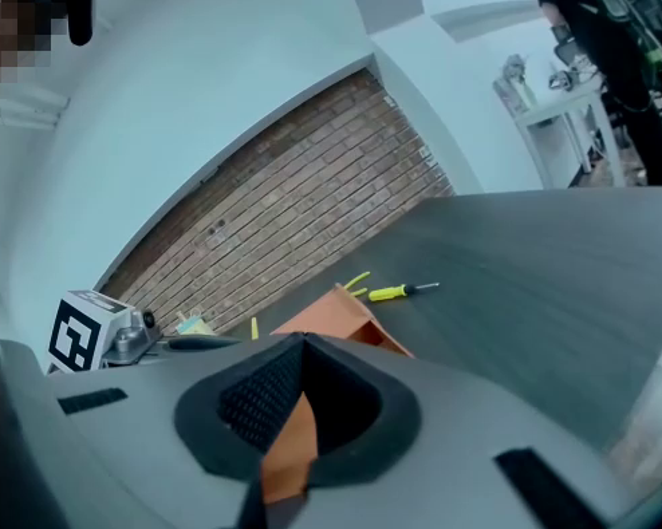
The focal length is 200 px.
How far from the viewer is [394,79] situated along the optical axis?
2.270 ft

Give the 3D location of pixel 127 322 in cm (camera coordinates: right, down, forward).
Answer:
(-19.3, 6.4, 13.9)

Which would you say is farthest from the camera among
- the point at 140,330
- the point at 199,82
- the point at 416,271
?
the point at 199,82

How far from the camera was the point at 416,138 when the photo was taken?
0.865 metres

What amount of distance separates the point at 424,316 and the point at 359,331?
10.2cm

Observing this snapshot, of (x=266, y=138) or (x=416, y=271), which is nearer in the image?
(x=416, y=271)

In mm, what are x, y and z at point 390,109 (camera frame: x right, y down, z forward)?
(319, -753, 822)

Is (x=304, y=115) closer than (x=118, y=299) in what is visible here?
Yes

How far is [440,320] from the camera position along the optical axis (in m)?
0.262

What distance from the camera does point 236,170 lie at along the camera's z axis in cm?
84.0

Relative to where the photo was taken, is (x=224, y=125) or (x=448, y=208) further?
(x=224, y=125)

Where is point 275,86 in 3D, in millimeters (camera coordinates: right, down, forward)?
(-219, -759, 646)

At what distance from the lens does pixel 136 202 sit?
2.323 feet

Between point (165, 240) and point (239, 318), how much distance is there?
1.971 feet

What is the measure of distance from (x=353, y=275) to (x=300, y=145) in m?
0.667

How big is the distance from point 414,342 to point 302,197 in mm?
798

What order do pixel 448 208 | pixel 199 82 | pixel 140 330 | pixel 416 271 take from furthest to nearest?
pixel 199 82, pixel 448 208, pixel 416 271, pixel 140 330

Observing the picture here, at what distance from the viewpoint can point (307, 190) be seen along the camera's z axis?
2.927ft

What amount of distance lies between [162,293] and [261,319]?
763 mm

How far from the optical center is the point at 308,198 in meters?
0.901

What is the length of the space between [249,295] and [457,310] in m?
0.948

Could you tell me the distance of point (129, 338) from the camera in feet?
0.408

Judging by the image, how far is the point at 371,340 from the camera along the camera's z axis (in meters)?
0.277
